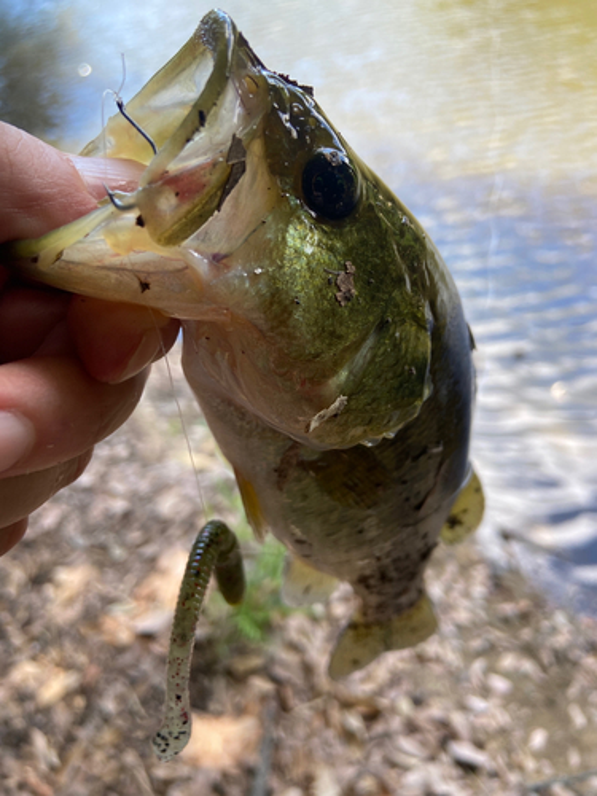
Find the depth of the soft plastic worm lure at (185, 621).
Answer: About 18.9 cm.
